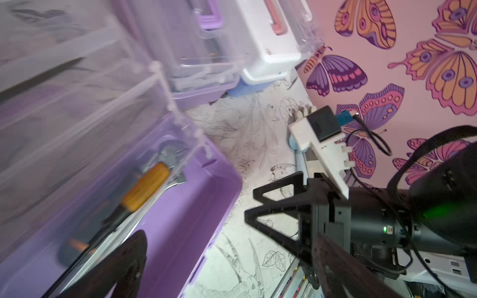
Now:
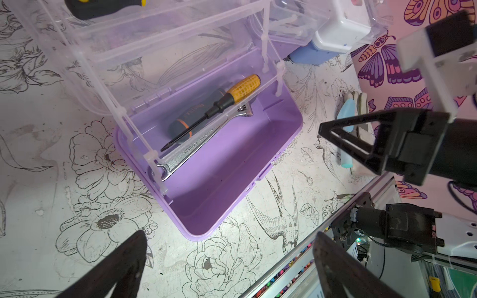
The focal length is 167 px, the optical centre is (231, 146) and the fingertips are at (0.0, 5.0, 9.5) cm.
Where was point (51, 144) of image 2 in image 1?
out of view
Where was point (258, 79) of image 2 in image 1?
[164, 168]
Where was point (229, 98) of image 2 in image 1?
[121, 213]
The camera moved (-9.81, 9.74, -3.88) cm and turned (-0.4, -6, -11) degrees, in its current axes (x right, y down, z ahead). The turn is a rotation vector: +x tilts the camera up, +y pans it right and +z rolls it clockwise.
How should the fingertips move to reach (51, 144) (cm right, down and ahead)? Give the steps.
In image 1: out of view, so can't triangulate
Estimated depth ≈ 19.8 cm
Right of the camera = (x - centre x) * depth / focal length = (51 - 231) * 19.8 / 167 = -21.3 cm
Down from the camera = (y - centre y) * depth / focal length = (144 - 146) * 19.8 / 167 = -0.2 cm
From the fingertips = (right, down, depth) - fingertips = (-21.3, -0.2, 19.8) - (0.0, 5.0, 9.5) = (-21.3, -5.2, 10.3) cm
Would closing now pinch that exact spot? no
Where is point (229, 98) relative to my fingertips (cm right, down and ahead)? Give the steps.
In image 1: (121, 213)
Lens distortion: small
With the camera's turn undone = (121, 213) rotated by (0.4, 6, 11) degrees = (135, 188)
Disparity in x = 135 - 229 = -94 px
Pixels from centre = 135 - 231 = -96 px
Depth = (focal length * move right - pixels from centre * move ahead) / disparity = (167 * (-9.81) - (-96) * (-3.88)) / (-94) = (-1638.27 - 372.48) / (-94) = -2010.75 / (-94) = 21.4 cm
Right of the camera ≈ -0.3 cm
Down from the camera ≈ -5.7 cm
From the fingertips = (right, down, depth) - fingertips = (-0.3, -5.7, 21.4) - (0.0, 5.0, 9.5) = (-0.3, -10.7, 11.9) cm
Would closing now pinch that exact spot? no
